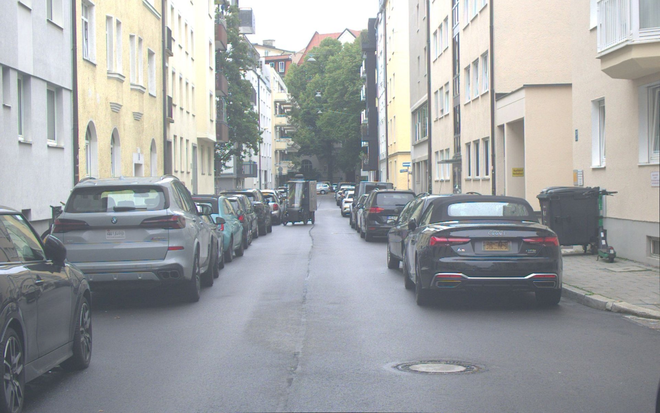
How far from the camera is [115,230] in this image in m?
15.4

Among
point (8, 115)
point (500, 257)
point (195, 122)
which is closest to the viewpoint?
point (500, 257)

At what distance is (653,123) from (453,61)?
31059 millimetres

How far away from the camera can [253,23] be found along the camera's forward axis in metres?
73.3

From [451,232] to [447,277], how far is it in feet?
2.04

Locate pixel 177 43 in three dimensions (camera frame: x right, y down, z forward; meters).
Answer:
(-6.19, -6.49, 48.55)

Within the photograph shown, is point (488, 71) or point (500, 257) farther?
point (488, 71)

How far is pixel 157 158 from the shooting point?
4198 centimetres

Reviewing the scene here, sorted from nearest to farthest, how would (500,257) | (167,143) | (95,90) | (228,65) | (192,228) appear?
(500,257)
(192,228)
(95,90)
(167,143)
(228,65)

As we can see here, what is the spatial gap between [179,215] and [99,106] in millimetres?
16754

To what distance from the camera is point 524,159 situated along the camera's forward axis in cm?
3426

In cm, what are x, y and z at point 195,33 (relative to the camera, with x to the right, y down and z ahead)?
(-617, -778, 5477)

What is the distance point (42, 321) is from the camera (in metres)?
7.17

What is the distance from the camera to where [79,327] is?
375 inches

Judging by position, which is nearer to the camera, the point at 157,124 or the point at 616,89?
the point at 616,89

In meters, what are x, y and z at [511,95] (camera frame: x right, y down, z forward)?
(5.60, -3.22, 35.93)

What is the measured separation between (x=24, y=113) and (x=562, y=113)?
1434 centimetres

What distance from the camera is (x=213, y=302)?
52.8 feet

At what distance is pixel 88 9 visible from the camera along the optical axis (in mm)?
30160

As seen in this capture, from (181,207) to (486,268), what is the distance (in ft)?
14.0

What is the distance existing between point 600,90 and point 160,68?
78.7 feet

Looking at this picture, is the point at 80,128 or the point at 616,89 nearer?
the point at 616,89

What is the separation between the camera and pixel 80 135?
28586 mm
